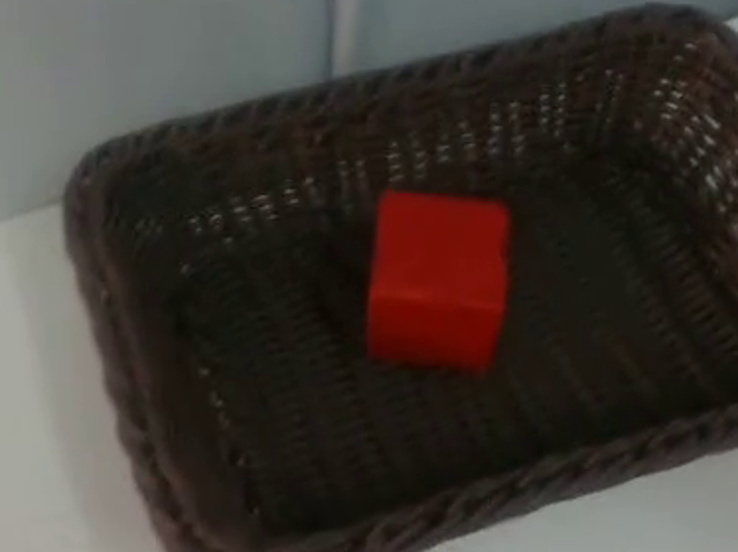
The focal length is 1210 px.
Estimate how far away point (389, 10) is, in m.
0.53
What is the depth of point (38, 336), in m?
0.51
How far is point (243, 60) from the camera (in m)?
0.52
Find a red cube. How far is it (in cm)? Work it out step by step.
Location: (439, 282)
Edges: (430, 364), (447, 196)
Apparent span = sqrt((447 - 430)**2 + (364 - 196)**2) = 169 px
True span ~ 6.7 cm
Depth = focal length * true span / apparent span = 1210 * 6.7 / 169 = 48.0 cm
